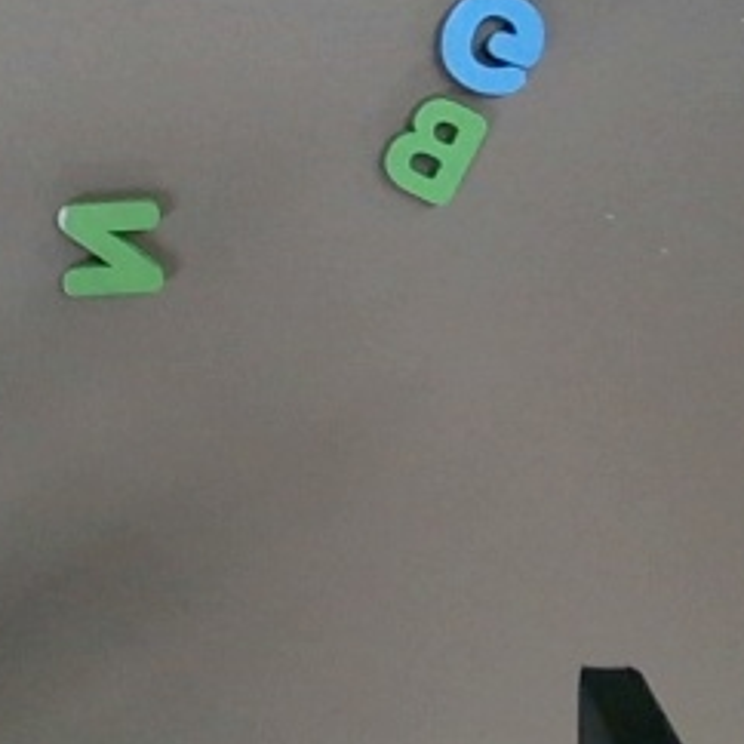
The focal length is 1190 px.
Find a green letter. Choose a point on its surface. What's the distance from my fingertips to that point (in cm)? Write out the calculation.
Where the fingertips would meet: pixel (227, 693), depth: about 16.4 cm
Green letter: pixel (431, 155), depth: about 37.1 cm
Ahead = object depth - fingertip depth = 37.1 - 16.4 = 20.7 cm
Right of the fingertips: about 5.0 cm
Down from the fingertips: about -9.2 cm
Total distance = sqrt(ahead^2 + right^2 + down^2) = sqrt(20.7^2 + 5.0^2 + (-9.2)^2) = 23.2 cm
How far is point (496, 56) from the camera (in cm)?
36.5
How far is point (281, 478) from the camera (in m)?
0.403
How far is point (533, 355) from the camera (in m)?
0.398
